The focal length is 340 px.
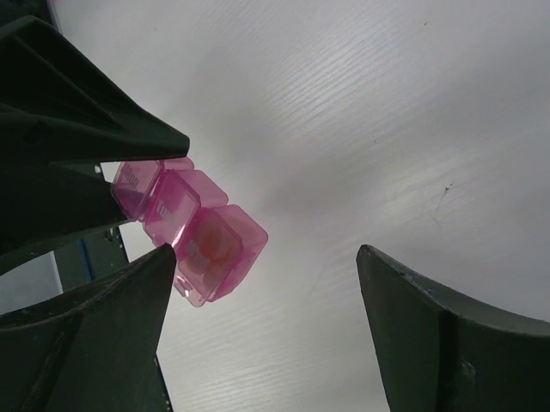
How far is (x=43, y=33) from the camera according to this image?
13.3cm

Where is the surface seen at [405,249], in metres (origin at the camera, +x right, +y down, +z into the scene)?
(0.071, 0.022, 0.183)

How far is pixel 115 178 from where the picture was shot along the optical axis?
174 millimetres

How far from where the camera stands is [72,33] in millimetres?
365

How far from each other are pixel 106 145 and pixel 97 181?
0.211 ft

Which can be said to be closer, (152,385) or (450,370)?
(450,370)

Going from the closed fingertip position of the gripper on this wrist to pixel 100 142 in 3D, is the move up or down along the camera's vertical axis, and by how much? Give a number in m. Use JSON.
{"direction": "up", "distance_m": 0.045}

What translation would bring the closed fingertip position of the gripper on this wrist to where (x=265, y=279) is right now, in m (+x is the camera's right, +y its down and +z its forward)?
(-0.002, 0.029, 0.084)

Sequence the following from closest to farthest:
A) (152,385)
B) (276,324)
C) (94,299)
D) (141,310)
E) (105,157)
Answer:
(94,299) < (141,310) < (105,157) < (276,324) < (152,385)

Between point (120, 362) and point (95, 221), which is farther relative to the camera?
point (95, 221)

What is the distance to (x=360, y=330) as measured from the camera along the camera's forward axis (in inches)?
7.78

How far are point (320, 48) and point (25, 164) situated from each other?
171 millimetres

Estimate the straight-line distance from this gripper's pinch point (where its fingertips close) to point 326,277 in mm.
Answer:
73

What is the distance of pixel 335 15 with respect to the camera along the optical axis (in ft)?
0.663

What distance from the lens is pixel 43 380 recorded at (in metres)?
0.065

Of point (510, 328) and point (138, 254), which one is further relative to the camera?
point (138, 254)

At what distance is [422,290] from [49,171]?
0.588ft

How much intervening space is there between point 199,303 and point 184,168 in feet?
0.211

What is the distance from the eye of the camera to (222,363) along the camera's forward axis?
0.257 meters

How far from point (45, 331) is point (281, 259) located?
0.554 ft

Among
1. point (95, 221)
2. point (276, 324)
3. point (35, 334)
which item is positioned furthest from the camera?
point (276, 324)

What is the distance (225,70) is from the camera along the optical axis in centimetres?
24.9

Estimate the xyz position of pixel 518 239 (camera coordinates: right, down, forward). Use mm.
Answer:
(114, 14, 156)

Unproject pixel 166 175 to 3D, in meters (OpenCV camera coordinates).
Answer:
(-0.051, -0.016, 0.159)

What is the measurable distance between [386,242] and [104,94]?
6.32 inches

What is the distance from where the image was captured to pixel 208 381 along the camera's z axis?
0.869 feet

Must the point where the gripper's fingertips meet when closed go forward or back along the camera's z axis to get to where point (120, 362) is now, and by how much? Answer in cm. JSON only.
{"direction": "back", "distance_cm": 5.2}
